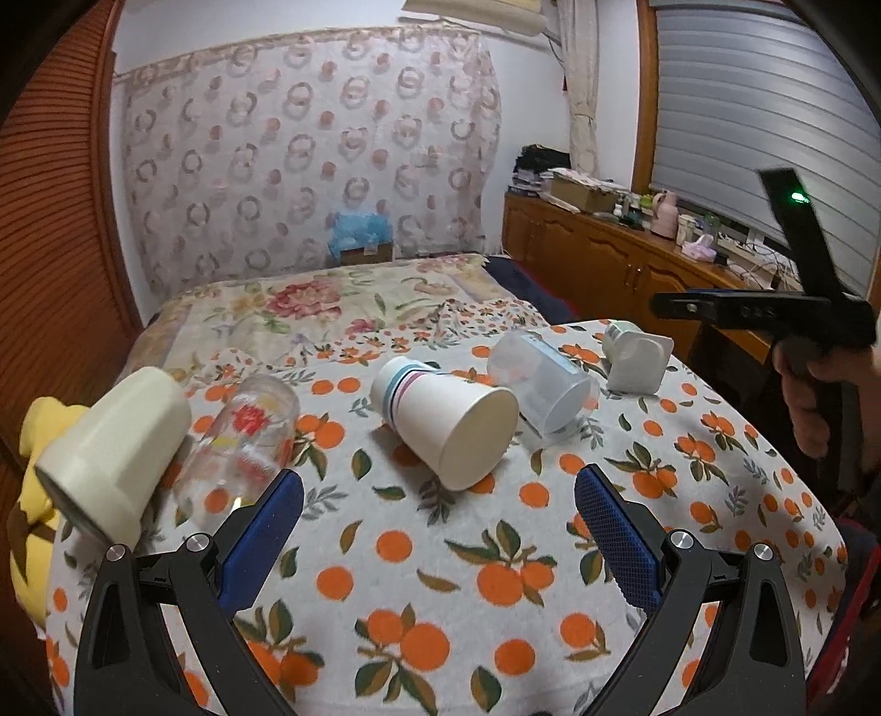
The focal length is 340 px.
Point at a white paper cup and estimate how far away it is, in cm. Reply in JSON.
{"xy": [457, 423], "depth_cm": 17.6}
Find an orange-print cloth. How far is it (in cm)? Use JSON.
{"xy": [411, 597], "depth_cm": 15.3}
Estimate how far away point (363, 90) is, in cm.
137.6
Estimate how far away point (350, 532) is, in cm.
18.3
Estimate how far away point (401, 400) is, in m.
0.21
